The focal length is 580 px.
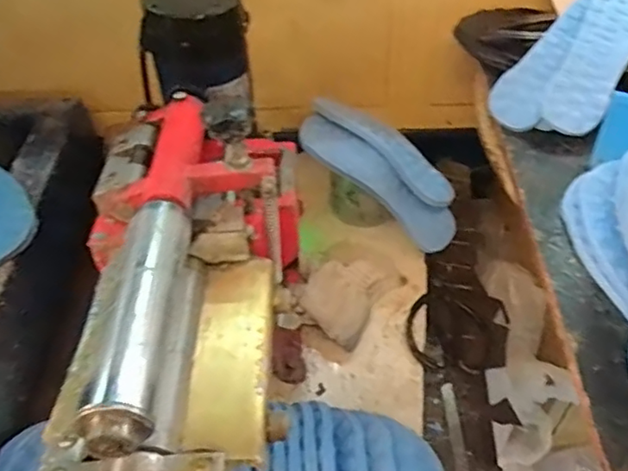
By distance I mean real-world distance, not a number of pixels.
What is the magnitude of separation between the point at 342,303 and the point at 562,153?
0.272m

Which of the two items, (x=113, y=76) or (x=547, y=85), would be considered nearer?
(x=547, y=85)

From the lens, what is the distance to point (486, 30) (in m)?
0.646

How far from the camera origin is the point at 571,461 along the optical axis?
0.741 metres

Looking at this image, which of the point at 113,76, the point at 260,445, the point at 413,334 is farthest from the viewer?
the point at 113,76

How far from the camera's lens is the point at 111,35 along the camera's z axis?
2.521ft

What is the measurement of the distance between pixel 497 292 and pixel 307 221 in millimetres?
262

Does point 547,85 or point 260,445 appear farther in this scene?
point 547,85

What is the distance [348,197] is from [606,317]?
366 mm

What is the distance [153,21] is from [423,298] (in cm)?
39.2

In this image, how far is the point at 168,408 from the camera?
366 millimetres

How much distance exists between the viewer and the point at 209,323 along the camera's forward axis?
1.348ft

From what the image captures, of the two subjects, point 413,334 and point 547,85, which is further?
point 413,334

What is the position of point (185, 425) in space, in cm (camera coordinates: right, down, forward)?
(-7.3, 11.1, 35.1)

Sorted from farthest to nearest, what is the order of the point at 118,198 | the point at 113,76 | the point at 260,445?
1. the point at 113,76
2. the point at 118,198
3. the point at 260,445

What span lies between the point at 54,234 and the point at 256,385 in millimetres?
330

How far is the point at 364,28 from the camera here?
0.726 meters

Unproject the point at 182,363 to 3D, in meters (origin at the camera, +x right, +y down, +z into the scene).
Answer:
(-0.082, 0.082, 0.387)

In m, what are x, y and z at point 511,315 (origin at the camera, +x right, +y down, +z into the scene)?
(0.239, 0.097, 0.677)

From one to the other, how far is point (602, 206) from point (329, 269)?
11.66 inches

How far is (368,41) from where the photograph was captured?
2.419 ft

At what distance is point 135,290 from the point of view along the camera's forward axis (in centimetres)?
35.9

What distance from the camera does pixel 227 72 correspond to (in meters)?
0.573
